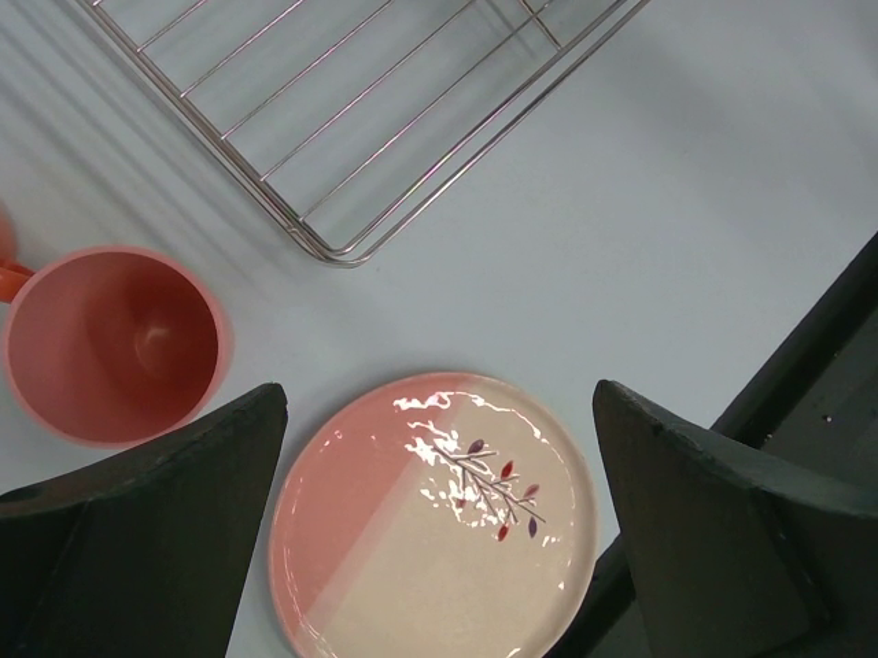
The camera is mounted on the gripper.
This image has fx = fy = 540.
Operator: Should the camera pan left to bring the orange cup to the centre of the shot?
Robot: yes
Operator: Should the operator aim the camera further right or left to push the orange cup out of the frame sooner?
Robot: right
